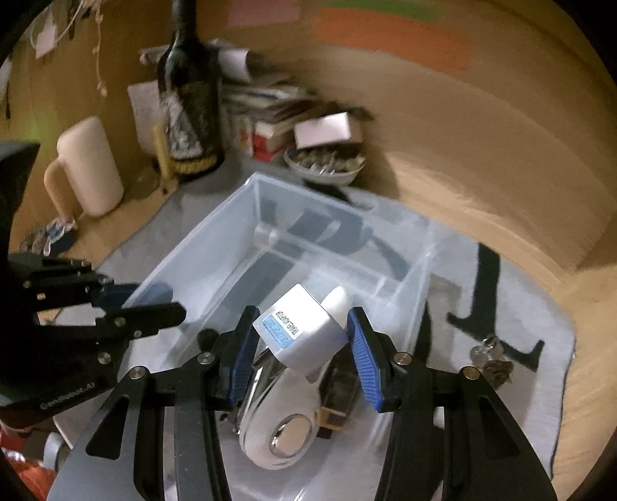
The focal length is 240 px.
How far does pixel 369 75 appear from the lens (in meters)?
0.243

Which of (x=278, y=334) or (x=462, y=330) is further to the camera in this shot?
(x=462, y=330)

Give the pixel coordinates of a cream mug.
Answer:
(87, 166)

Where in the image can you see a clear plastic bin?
(216, 251)

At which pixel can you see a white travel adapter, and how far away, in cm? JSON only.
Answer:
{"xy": [299, 330], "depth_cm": 9.4}

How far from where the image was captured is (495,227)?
0.892 ft

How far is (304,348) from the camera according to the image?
94 mm

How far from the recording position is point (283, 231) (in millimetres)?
234

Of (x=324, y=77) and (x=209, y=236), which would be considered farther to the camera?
(x=324, y=77)

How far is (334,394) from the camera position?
150mm

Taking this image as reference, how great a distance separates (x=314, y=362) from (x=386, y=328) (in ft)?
0.379

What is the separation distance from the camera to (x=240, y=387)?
7.4cm

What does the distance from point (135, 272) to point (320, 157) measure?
0.844 feet

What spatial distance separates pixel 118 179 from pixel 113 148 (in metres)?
0.068

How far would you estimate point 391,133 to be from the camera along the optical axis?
28.5 cm

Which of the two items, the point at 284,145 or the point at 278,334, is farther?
the point at 284,145

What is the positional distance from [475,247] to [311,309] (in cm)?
28.7

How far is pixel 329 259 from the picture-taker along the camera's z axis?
0.231 meters

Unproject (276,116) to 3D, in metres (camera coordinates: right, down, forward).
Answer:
(-0.031, -0.167, 0.249)

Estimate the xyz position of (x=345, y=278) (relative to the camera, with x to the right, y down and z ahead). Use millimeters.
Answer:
(42, 21, 226)
